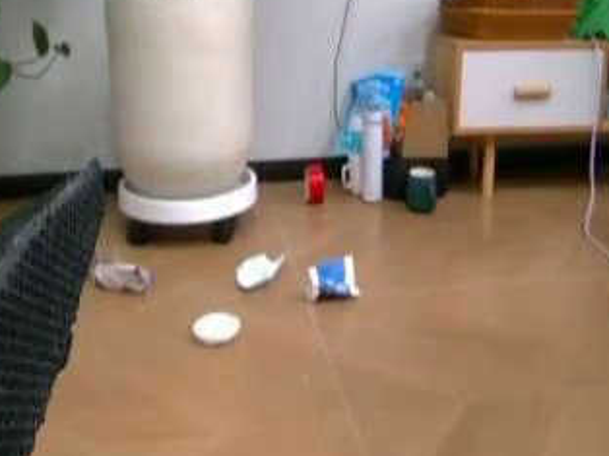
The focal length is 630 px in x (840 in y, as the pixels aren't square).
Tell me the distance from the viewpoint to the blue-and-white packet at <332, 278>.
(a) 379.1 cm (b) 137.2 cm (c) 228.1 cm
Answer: b
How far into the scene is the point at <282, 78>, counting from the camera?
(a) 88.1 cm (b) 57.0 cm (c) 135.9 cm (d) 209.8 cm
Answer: d
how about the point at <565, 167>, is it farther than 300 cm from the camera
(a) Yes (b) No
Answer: b
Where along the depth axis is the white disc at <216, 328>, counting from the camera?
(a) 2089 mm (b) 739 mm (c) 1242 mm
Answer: c
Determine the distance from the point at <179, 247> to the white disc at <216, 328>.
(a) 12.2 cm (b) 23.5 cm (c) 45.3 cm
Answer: c
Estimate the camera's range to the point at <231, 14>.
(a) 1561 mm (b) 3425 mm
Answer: a
